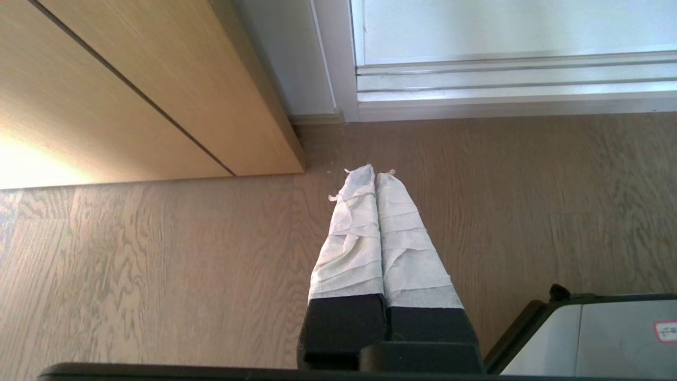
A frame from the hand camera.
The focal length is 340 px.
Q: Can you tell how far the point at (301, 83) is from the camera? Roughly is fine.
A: About 645 millimetres
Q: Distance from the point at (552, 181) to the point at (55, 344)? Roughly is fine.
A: About 1121 millimetres
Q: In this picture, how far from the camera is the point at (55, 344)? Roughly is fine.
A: About 730 millimetres
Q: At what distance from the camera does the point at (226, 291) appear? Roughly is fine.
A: About 728 millimetres
